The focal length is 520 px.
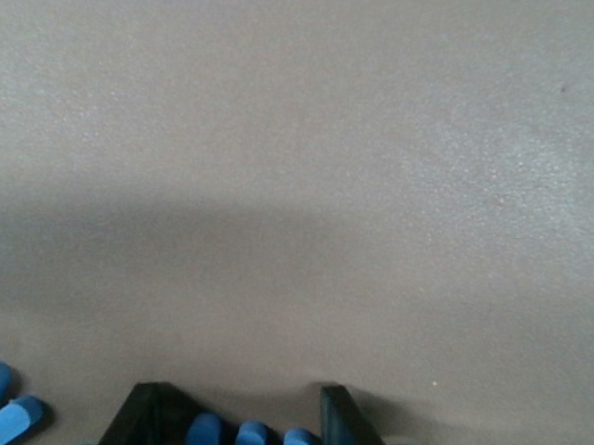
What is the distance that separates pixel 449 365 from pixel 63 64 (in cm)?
14.7

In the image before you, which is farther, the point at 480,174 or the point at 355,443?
the point at 480,174

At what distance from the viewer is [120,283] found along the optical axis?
0.154 m

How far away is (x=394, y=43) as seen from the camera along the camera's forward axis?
150 mm

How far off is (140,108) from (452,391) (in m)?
0.125

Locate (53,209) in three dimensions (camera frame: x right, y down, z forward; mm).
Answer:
(-74, -4, 154)

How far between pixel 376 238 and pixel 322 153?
2.9 centimetres

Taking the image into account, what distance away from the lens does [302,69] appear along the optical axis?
0.495ft

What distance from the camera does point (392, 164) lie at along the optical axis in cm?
15.1

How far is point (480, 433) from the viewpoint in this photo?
0.151 meters

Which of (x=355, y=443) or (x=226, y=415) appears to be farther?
(x=226, y=415)

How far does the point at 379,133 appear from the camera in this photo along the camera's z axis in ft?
0.494

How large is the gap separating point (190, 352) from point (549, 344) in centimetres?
10.5

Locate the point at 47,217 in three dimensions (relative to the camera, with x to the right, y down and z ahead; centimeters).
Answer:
(-7.7, -0.2, 15.4)

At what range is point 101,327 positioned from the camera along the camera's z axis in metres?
0.154

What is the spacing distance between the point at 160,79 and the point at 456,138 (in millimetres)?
89

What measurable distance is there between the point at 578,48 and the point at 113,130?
138 mm

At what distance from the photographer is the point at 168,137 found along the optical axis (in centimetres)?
15.2

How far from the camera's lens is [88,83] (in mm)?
153

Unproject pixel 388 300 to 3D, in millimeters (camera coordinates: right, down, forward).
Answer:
(27, 23, 151)

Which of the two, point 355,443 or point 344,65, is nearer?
point 355,443
